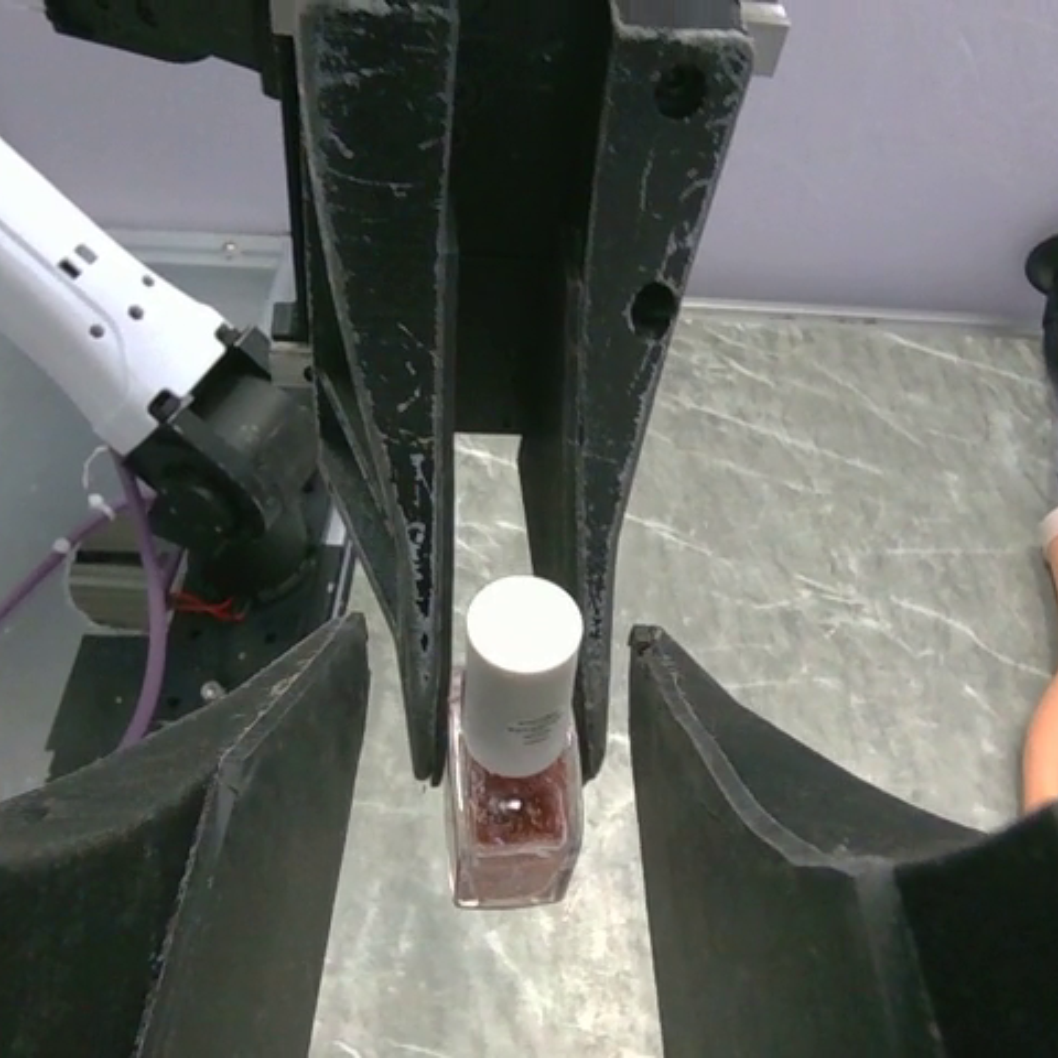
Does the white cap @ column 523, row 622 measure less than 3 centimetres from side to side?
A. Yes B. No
A
